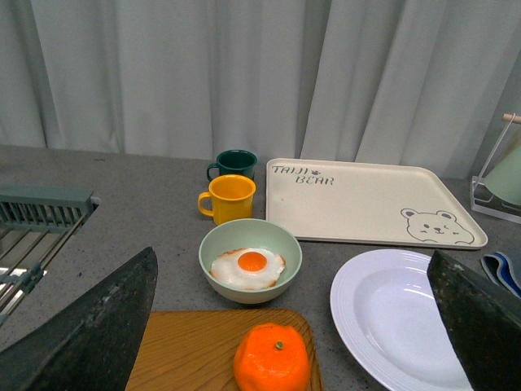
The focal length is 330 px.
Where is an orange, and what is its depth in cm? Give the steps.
Pixel: (270, 362)
Edge pixels: (234, 356), (307, 356)
Apparent span = 307 − 234 = 73 px
Actual span ≈ 6.8 cm
Depth = focal length × actual span / apparent span = 330 × 6.8 / 73 = 30.7 cm
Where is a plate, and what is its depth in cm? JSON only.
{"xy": [384, 309], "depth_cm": 41.9}
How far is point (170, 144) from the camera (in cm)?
74.0
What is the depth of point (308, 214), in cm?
58.9
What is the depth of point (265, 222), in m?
0.474
